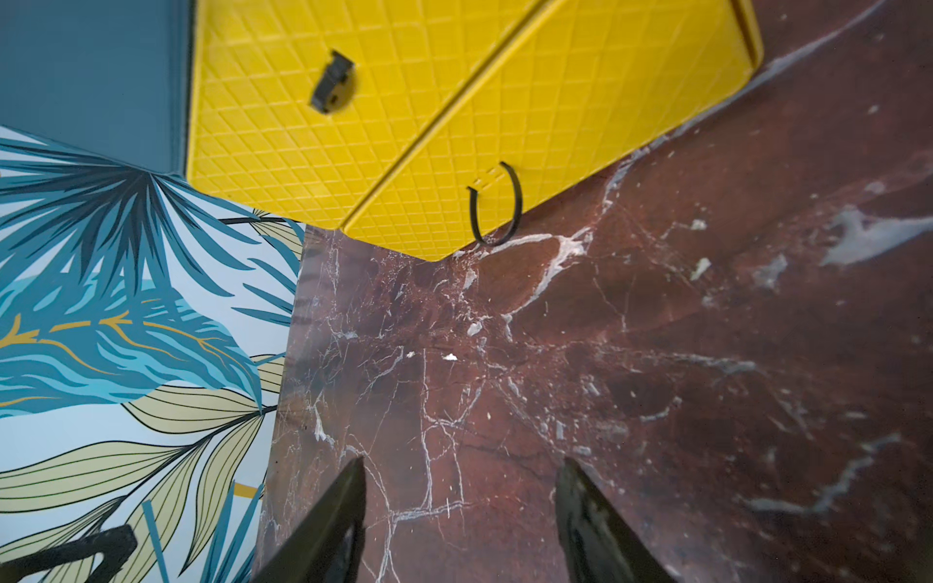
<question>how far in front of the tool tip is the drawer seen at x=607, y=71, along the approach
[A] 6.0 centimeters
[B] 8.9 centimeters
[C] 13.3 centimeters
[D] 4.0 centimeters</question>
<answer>[A]</answer>
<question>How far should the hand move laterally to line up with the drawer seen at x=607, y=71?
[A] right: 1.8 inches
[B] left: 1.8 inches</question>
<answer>[A]</answer>
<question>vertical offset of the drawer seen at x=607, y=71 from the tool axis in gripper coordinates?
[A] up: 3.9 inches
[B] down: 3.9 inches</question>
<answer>[A]</answer>
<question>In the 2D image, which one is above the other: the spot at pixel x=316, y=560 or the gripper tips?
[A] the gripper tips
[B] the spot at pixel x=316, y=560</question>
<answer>[A]</answer>
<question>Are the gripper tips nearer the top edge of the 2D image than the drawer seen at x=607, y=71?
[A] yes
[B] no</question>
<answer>[B]</answer>
